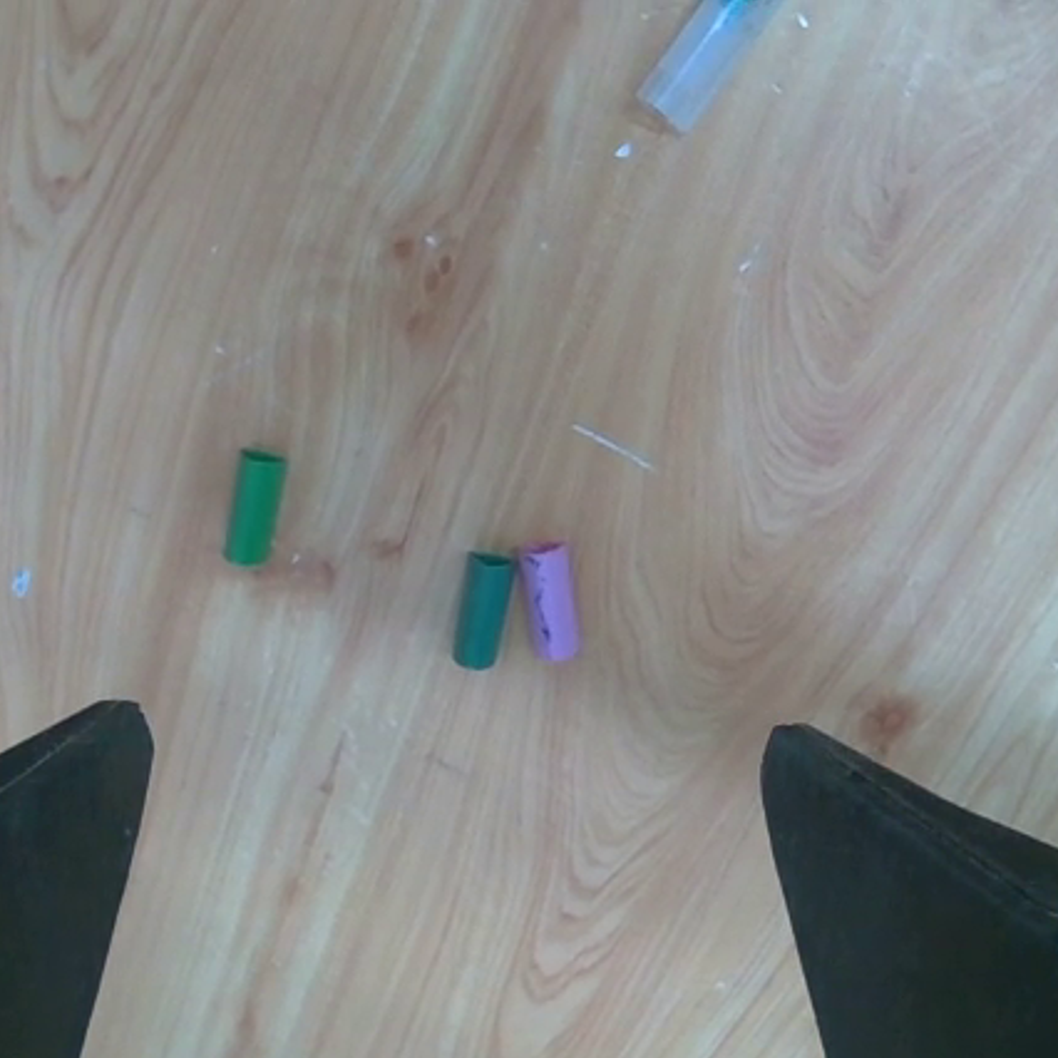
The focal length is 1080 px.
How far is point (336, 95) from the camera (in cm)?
26.1
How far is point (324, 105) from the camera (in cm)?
26.2
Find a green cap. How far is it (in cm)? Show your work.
Pixel: (485, 609)
Endpoints: (474, 670), (493, 552)
Span in the image = √((493 - 474)² + (670 - 552)²) = 120 px
Real span ≈ 3.3 cm
Depth = focal length · real span / span in the image = 1080 · 3.3 / 120 = 29.7 cm
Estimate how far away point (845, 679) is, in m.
0.285
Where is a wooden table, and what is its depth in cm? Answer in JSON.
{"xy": [997, 418], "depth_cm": 26.0}
